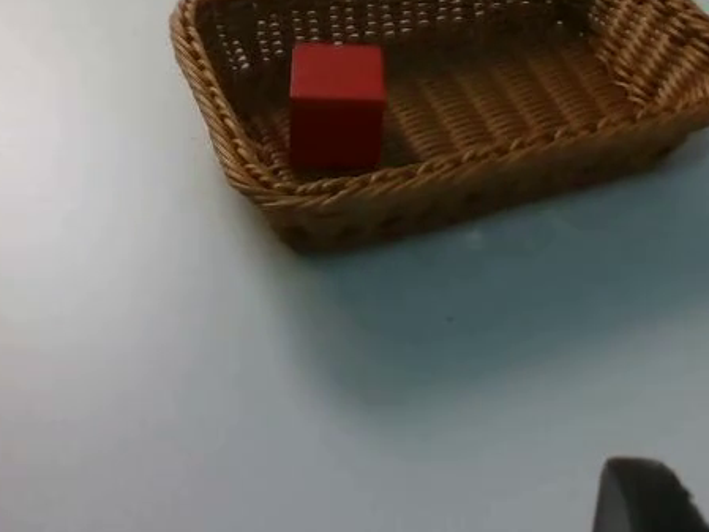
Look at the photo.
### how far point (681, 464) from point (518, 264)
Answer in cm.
roughly 13.4 cm

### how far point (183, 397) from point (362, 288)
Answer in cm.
roughly 10.9 cm

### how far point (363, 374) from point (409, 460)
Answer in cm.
roughly 5.1 cm

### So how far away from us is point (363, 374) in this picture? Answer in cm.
roughly 46.7 cm

